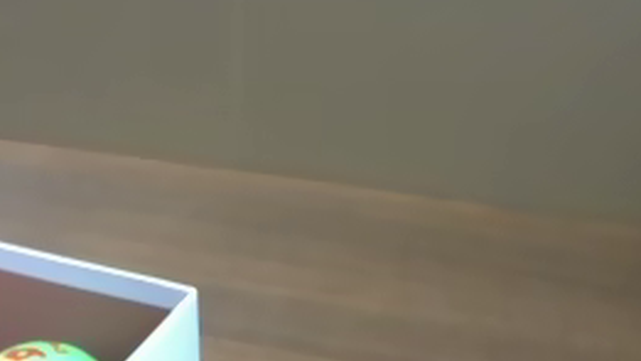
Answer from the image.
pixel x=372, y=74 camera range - 24 inches
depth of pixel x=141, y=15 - 25 inches
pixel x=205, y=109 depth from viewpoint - 26 inches
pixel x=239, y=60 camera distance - 25 inches
